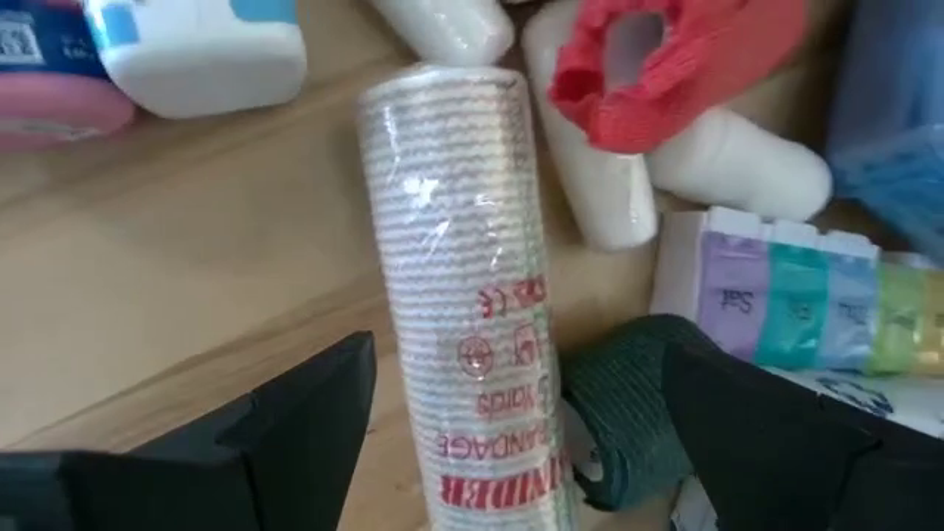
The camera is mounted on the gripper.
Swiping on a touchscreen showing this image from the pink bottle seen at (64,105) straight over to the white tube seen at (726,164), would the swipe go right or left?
Right.
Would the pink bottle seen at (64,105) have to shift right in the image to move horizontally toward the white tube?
Yes.
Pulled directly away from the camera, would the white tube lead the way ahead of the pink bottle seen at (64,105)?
Yes.
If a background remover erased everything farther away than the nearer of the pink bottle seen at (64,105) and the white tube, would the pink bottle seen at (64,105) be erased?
No.
